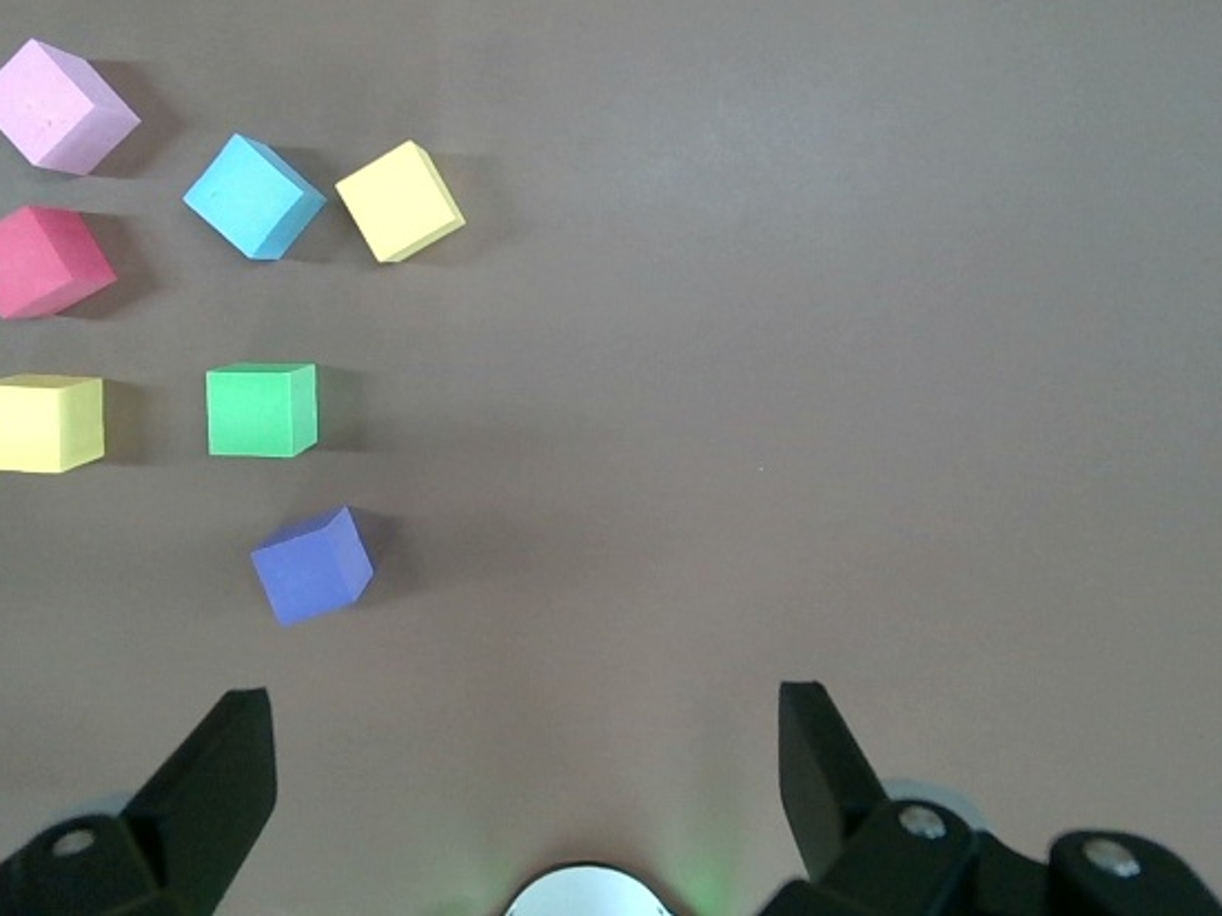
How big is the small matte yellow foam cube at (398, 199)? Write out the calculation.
Actual size ≈ 6.6 cm
Opposite edges: (375, 159), (424, 246)
Apparent size = √((424 - 375)² + (246 - 159)²) = 100 px
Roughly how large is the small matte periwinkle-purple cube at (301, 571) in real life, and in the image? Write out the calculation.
Actual size ≈ 7.6 cm
Opposite edges: (263, 585), (363, 549)
Apparent size = √((363 - 263)² + (585 - 549)²) = 106 px
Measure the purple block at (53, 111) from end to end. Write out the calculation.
Actual size ≈ 7.6 cm
Opposite edges: (17, 148), (94, 71)
Apparent size = √((94 - 17)² + (148 - 71)²) = 109 px
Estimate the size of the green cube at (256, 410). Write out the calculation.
Actual size ≈ 7.5 cm
Opposite edges: (207, 410), (316, 410)
Apparent size = 316 - 207 = 109 px
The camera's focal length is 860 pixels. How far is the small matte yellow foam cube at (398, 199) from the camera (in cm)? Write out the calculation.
Distance from the camera = focal length · actual size / apparent size = 860 · 6.6 / 100 = 56.8 cm
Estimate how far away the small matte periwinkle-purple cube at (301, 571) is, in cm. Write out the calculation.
Distance from the camera = focal length · actual size / apparent size = 860 · 7.6 / 106 = 61.7 cm
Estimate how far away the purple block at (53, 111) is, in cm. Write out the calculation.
Distance from the camera = focal length · actual size / apparent size = 860 · 7.6 / 109 = 60.0 cm
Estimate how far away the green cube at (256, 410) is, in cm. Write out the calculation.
Distance from the camera = focal length · actual size / apparent size = 860 · 7.5 / 109 = 59.2 cm
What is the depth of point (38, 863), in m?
0.099
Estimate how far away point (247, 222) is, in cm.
58.7
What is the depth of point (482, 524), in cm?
67.8
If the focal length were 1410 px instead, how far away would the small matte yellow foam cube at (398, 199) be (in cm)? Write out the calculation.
Distance from the camera = focal length · actual size / apparent size = 1410 · 6.6 / 100 = 93.1 cm
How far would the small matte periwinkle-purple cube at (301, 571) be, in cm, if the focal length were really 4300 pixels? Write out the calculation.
Distance from the camera = focal length · actual size / apparent size = 4300 · 7.6 / 106 = 308.3 cm
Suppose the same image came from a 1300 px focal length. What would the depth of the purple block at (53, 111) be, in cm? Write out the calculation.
Distance from the camera = focal length · actual size / apparent size = 1300 · 7.6 / 109 = 90.6 cm
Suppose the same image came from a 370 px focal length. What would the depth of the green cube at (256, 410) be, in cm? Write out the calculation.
Distance from the camera = focal length · actual size / apparent size = 370 · 7.5 / 109 = 25.5 cm
